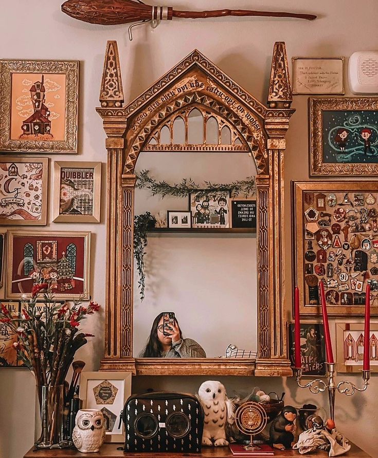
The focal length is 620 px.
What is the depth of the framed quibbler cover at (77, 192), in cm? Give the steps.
Endpoints: (77, 161), (77, 223)
Actual size ≈ 25.2 cm
Size in the image = 223 − 161 = 62 px
Distance from the camera = focal length × actual size ÷ size in the image = 620 × 25.2 ÷ 62 = 252.0 cm
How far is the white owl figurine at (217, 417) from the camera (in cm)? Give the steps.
Endpoints: (213, 380), (220, 446)
Actual size ≈ 23.5 cm
Size in the image = √((220 − 213)² + (446 − 380)²) = 66 px
Distance from the camera = focal length × actual size ÷ size in the image = 620 × 23.5 ÷ 66 = 220.8 cm
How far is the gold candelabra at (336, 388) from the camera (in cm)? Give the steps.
Endpoints: (294, 374), (370, 374)
Actual size ≈ 29.5 cm
Size in the image = 370 − 294 = 76 px
Distance from the camera = focal length × actual size ÷ size in the image = 620 × 29.5 ÷ 76 = 240.7 cm
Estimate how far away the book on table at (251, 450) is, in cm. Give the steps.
Endpoints: (230, 450), (274, 450)
Actual size ≈ 14.8 cm
Size in the image = 274 − 230 = 44 px
Distance from the camera = focal length × actual size ÷ size in the image = 620 × 14.8 ÷ 44 = 208.5 cm
